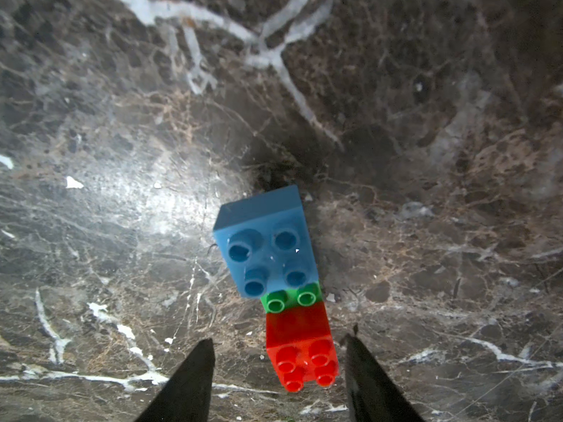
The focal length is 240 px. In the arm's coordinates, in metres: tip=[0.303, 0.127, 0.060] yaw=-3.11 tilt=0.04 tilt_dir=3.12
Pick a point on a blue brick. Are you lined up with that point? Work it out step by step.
Blue brick: at (266, 243)
Where the gripper would land: (274, 298)
Gap right in the image ~ -0.004 m
Gap up in the image ~ 0.042 m
Image right, in the arm's axes = (cos(yaw), sin(yaw)) = (cos(-3.11), sin(-3.11)) = (-1.000, -0.032)
Image up, in the arm's axes = (-sin(yaw), cos(yaw)) = (0.032, -1.000)
Move = gap right * image right + gap up * image up = -0.004 * (-1.000, -0.032) + 0.042 * (0.032, -1.000) = (0.005, -0.042) m
Goal = tip + move = (0.303, 0.127) + (0.005, -0.042) = (0.308, 0.085) m
Distance to move = sqrt(0.005**2 + (-0.042)**2) = 0.042 m
Lined up (within 0.02 m)? 0.042 >= 0.02, so no
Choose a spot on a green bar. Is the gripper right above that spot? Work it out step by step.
Green bar: at (291, 297)
Where the gripper would land: (274, 298)
Gap right in the image ~ 0.009 m
Gap up in the image ~ -0.001 m
Image right, in the arm's axes = (cos(yaw), sin(yaw)) = (cos(-3.11), sin(-3.11)) = (-1.000, -0.032)
Image up, in the arm's axes = (-sin(yaw), cos(yaw)) = (0.032, -1.000)
Move = gap right * image right + gap up * image up = 0.009 * (-1.000, -0.032) + (-0.001) * (0.032, -1.000) = (-0.009, 0.001) m
Goal = tip + move = (0.303, 0.127) + (-0.009, 0.001) = (0.294, 0.128) m
Distance to move = sqrt((-0.009)**2 + 0.001**2) = 0.009 m
Lined up (within 0.02 m)? 0.009 < 0.02, so yes
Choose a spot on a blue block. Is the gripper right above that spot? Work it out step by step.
Blue block: at (280, 276)
Where the gripper would land: (274, 298)
Gap right in the image ~ 0.002 m
Gap up in the image ~ 0.029 m
Image right, in the arm's axes = (cos(yaw), sin(yaw)) = (cos(-3.11), sin(-3.11)) = (-1.000, -0.032)
Image up, in the arm's axes = (-sin(yaw), cos(yaw)) = (0.032, -1.000)
Move = gap right * image right + gap up * image up = 0.002 * (-1.000, -0.032) + 0.029 * (0.032, -1.000) = (-0.001, -0.029) m
Goal = tip + move = (0.303, 0.127) + (-0.001, -0.029) = (0.302, 0.098) m
Distance to move = sqrt((-0.001)**2 + (-0.029)**2) = 0.029 m
Lined up (within 0.02 m)? 0.029 >= 0.02, so no
